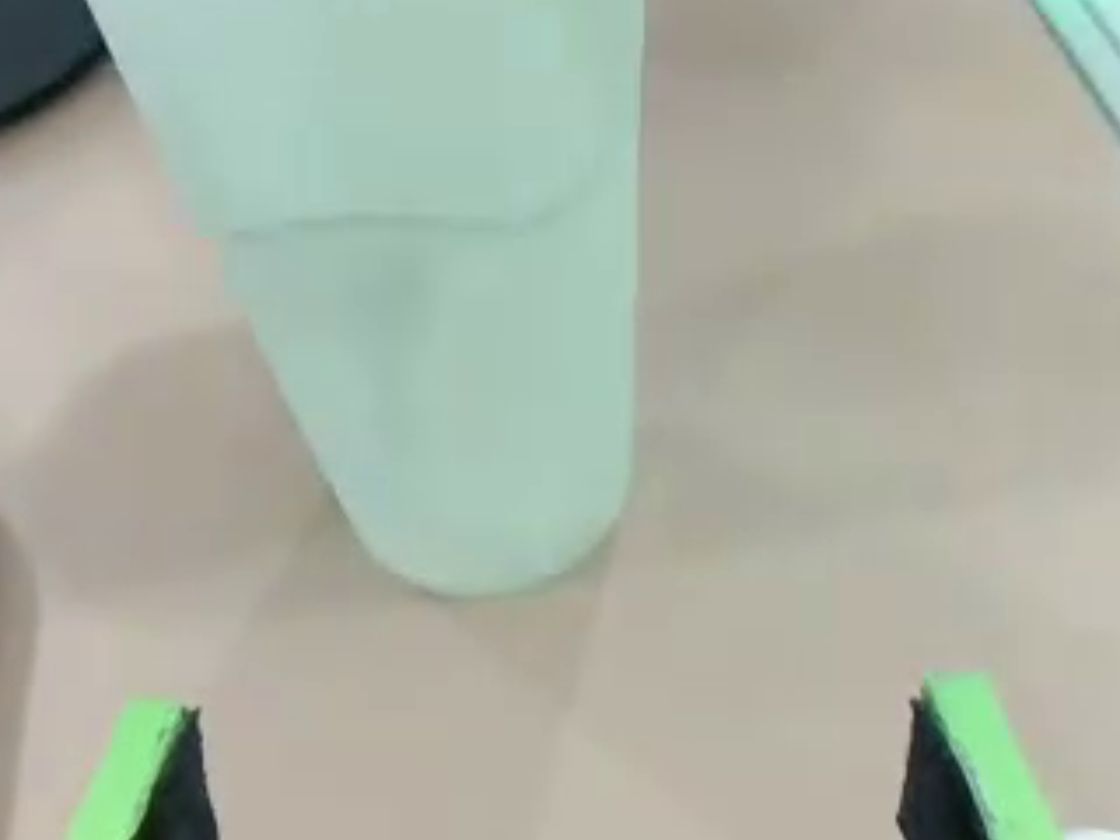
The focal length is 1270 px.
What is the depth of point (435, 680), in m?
0.255
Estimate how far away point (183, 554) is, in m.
0.281
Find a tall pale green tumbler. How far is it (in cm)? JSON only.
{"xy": [414, 138], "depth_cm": 16.3}
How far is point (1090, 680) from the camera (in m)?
0.238
